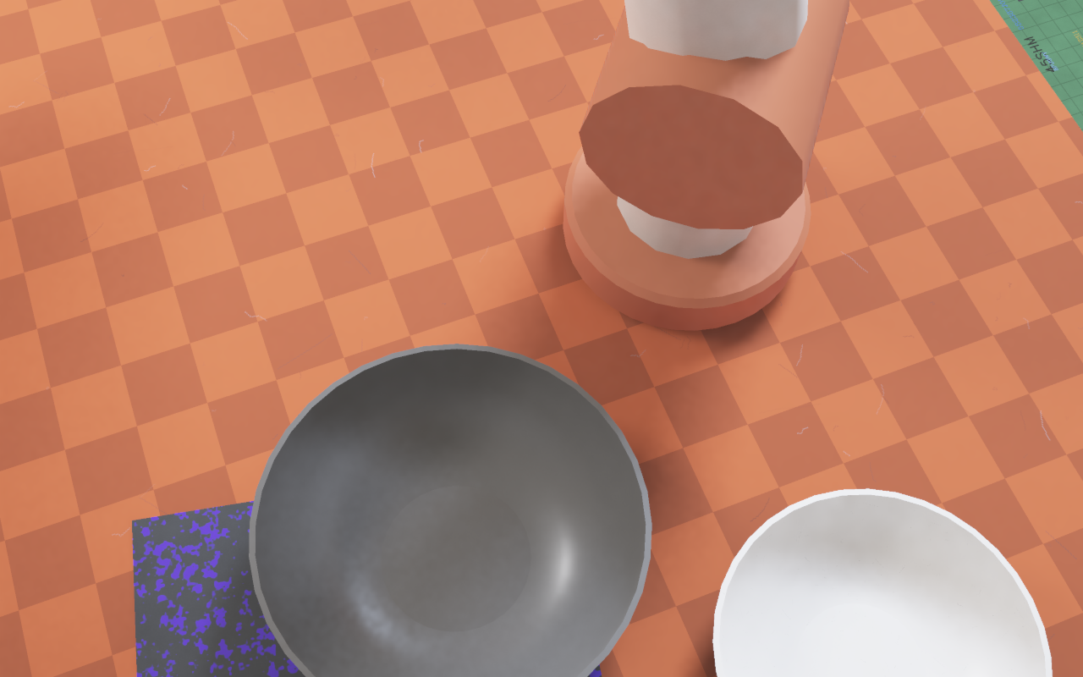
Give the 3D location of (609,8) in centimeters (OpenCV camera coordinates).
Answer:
(4.5, -22.0, 81.4)

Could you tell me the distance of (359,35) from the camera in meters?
0.799

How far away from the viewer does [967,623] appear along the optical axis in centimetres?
61.9

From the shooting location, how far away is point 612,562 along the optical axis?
24.25 inches

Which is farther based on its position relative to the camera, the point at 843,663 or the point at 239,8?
the point at 239,8

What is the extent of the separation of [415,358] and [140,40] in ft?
1.065

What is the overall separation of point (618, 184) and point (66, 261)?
0.337m

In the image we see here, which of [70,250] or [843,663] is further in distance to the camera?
[70,250]

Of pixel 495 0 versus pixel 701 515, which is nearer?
pixel 701 515

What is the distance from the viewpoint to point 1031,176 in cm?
76.1

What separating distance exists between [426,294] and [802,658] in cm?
29.1

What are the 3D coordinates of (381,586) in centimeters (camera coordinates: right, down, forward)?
(-8.3, 12.8, 63.1)

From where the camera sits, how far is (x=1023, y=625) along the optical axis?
598 mm

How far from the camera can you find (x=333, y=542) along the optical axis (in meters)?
0.633

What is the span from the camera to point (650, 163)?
1.934 ft

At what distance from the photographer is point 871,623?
62.9 centimetres

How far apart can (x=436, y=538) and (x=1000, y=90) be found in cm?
46.6
